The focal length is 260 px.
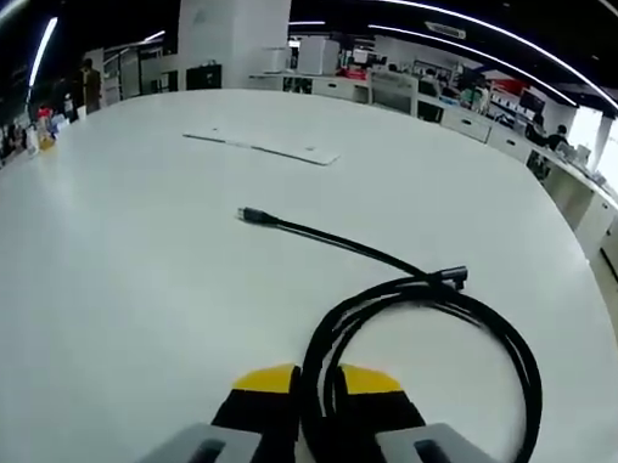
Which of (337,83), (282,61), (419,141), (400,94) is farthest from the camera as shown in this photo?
(282,61)

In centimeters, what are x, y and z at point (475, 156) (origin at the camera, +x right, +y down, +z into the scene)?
(39.4, -19.1, 50.4)

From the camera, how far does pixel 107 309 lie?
0.443ft

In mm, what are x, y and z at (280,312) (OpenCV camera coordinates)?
(-18, 50, 150)

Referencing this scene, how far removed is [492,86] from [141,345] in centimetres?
643.3

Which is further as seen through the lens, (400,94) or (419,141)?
(400,94)

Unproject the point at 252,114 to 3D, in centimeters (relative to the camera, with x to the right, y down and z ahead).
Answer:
(-13.8, -28.8, 57.2)

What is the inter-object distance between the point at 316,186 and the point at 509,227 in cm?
25.2

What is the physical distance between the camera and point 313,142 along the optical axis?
0.406 metres

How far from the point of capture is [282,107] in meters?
0.663

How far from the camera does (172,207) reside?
237 mm

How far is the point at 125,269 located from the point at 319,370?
0.166 metres

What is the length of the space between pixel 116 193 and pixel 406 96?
1.853m

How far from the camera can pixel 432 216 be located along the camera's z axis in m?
0.252

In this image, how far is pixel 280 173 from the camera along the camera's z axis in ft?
1.001

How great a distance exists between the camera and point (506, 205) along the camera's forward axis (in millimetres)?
309

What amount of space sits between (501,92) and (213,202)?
20.870 ft

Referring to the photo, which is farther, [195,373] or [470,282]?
[470,282]

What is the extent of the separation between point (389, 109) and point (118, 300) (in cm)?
203.0

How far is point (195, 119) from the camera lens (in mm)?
552

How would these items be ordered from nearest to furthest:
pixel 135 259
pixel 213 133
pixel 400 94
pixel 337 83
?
pixel 135 259, pixel 213 133, pixel 400 94, pixel 337 83

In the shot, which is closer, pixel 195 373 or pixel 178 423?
pixel 178 423

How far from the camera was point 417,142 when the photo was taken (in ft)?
1.609
